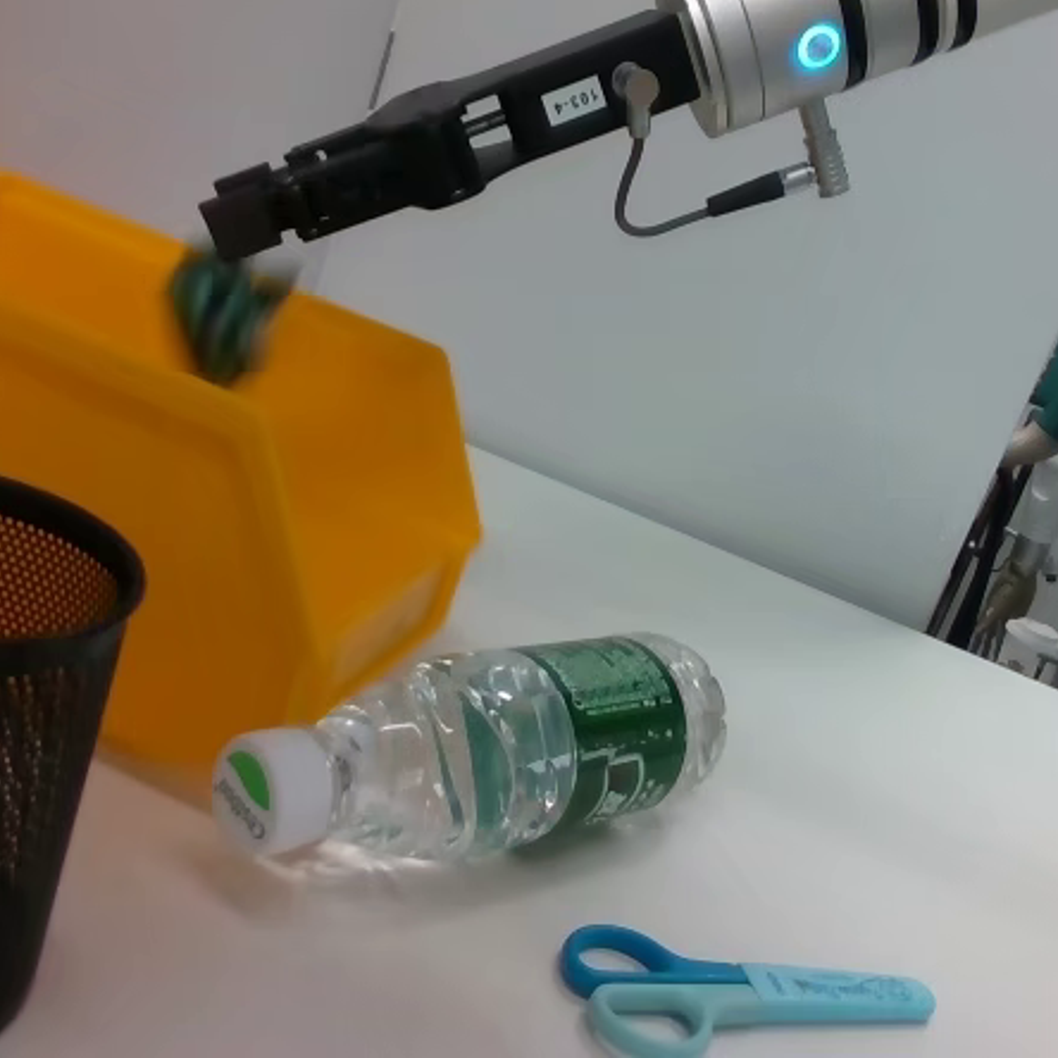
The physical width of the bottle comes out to 6.1 centimetres.
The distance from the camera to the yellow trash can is 52.3 centimetres.
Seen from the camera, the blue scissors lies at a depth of 40.7 centimetres.
